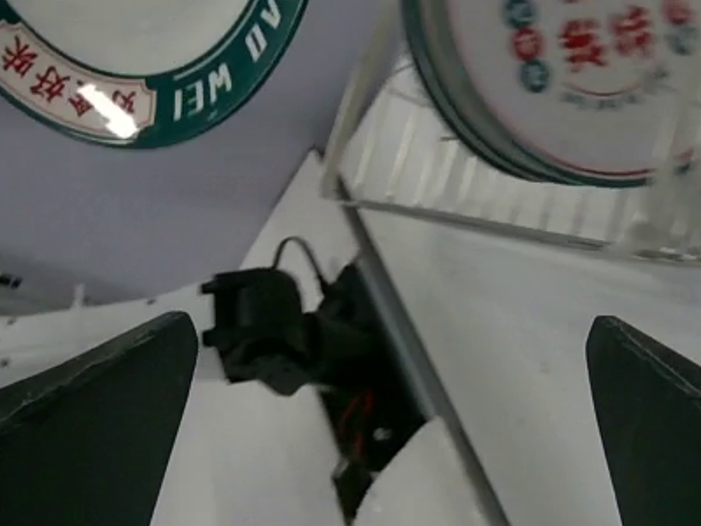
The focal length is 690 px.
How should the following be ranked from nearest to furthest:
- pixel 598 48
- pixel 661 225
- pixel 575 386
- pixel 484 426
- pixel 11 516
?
1. pixel 11 516
2. pixel 598 48
3. pixel 661 225
4. pixel 575 386
5. pixel 484 426

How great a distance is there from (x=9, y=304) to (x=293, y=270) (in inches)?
13.56

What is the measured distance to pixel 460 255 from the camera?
557 mm

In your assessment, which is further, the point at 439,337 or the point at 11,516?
the point at 439,337

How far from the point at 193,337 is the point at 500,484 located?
0.356 m

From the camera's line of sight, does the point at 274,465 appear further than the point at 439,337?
Yes

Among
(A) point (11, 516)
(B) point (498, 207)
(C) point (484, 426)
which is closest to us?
(A) point (11, 516)

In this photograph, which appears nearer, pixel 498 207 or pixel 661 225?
pixel 661 225

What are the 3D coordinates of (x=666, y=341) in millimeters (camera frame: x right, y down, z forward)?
(181, 45, 380)

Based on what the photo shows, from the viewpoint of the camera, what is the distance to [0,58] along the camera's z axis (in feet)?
0.913

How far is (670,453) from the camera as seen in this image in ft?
0.321

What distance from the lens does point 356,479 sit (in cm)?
59.3

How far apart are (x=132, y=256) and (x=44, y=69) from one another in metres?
0.589

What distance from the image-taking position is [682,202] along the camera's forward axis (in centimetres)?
38.0

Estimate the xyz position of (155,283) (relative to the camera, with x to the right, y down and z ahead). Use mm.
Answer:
(-241, 24, 882)

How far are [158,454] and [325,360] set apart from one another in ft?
1.419

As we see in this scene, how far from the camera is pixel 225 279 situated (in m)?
0.545

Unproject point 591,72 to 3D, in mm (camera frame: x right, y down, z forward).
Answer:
(126, -100, 347)

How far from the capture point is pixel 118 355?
0.391ft

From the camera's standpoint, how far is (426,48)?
0.338m

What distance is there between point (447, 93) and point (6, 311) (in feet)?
2.295

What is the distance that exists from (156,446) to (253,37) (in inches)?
6.51

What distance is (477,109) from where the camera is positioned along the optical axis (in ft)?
1.119
